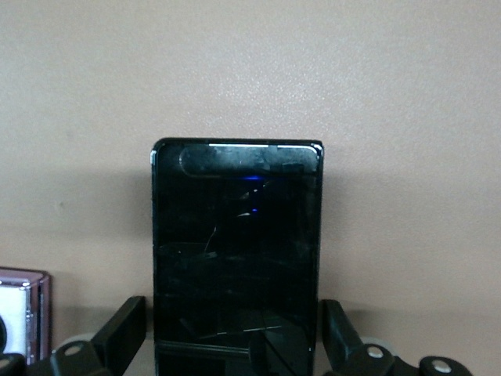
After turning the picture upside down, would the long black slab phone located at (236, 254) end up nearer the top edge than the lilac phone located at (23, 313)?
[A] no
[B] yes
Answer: A
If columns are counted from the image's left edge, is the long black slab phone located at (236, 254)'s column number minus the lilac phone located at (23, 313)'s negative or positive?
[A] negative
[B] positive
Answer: B
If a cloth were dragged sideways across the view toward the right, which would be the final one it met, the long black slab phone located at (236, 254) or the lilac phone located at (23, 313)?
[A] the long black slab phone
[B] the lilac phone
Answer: A
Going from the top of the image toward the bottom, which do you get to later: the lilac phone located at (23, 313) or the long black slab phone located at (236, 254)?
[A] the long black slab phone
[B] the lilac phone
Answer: B
